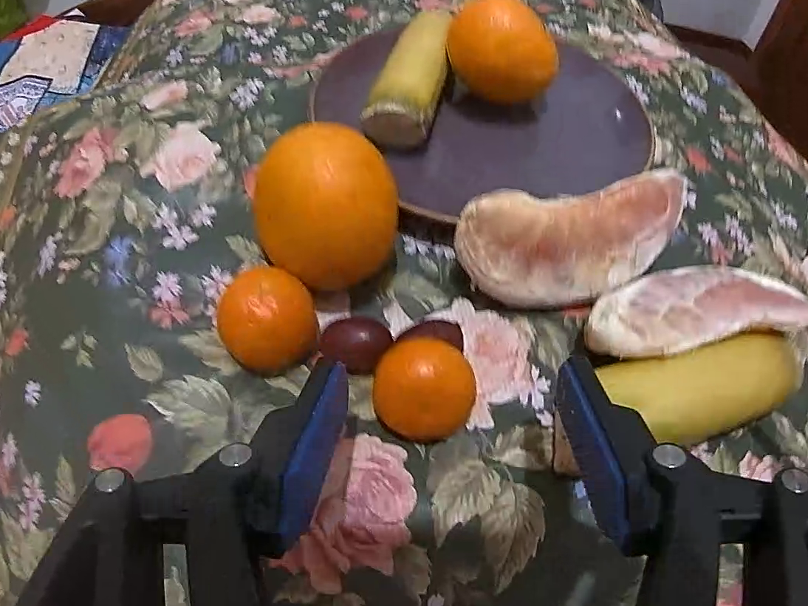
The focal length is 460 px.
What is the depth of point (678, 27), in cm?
174.8
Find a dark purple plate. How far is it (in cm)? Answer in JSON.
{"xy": [586, 134], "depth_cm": 25.3}
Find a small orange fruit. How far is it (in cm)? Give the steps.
Location: (422, 390)
Edge pixels: (374, 372), (473, 405)
Apparent size = √((473 - 374)² + (405 - 372)²) = 104 px
True size ≈ 3.3 cm
Depth = focal length × true size / apparent size = 460 × 3.3 / 104 = 14.6 cm
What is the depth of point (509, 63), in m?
0.222
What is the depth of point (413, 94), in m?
0.215
